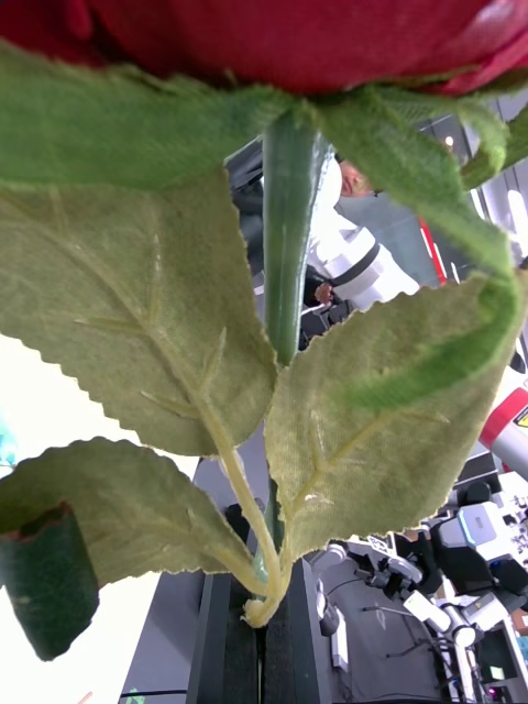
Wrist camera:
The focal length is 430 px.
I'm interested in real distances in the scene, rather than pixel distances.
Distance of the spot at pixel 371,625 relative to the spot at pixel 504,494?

About 2.52 m.

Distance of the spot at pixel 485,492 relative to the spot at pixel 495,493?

About 0.04 m.

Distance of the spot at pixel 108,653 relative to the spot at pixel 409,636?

About 5.02 m.

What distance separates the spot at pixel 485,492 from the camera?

About 1.83 m.

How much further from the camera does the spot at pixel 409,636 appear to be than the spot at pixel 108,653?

About 3.94 m.

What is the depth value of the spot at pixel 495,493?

About 1.82 m.

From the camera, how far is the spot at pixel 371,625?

About 3.63 m.

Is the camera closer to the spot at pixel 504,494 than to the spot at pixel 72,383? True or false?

False.

